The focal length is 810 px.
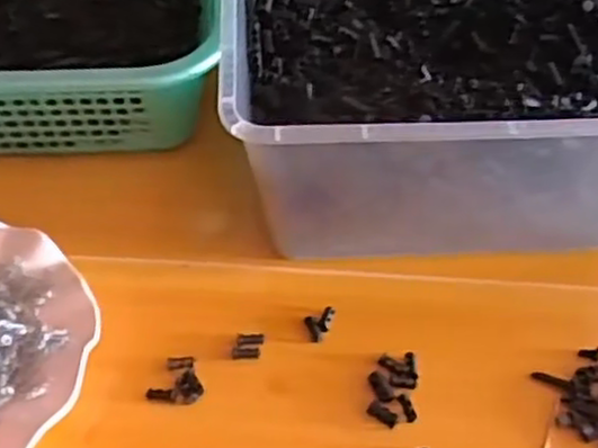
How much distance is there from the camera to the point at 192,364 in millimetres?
477

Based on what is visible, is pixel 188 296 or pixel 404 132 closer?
pixel 404 132

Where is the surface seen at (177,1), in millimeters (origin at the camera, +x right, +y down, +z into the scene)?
(-100, -185, 666)

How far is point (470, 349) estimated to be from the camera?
1.601 ft

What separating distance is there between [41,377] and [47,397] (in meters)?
0.013

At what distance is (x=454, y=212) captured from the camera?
490mm

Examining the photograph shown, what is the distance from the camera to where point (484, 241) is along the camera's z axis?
0.532 m

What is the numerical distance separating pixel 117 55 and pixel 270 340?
26.9 centimetres

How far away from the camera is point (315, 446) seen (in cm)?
45.3

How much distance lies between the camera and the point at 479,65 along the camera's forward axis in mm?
558

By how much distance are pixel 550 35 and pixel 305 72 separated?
177mm

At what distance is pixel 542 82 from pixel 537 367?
0.187 meters

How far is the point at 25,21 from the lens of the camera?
0.612m

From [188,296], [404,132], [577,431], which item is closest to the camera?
[404,132]

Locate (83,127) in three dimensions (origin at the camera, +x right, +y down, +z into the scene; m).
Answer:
(-0.145, -0.065, 0.547)

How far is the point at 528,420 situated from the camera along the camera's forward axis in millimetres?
460

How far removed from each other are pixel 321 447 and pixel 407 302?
0.349 feet

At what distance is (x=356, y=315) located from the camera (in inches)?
19.58

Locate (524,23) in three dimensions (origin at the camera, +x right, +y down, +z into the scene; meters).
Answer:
(0.161, -0.143, 0.565)

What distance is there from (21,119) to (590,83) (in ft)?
1.247

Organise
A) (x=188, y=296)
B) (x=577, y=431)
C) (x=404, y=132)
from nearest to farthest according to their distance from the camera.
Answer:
1. (x=404, y=132)
2. (x=577, y=431)
3. (x=188, y=296)

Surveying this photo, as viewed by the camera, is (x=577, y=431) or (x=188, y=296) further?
(x=188, y=296)
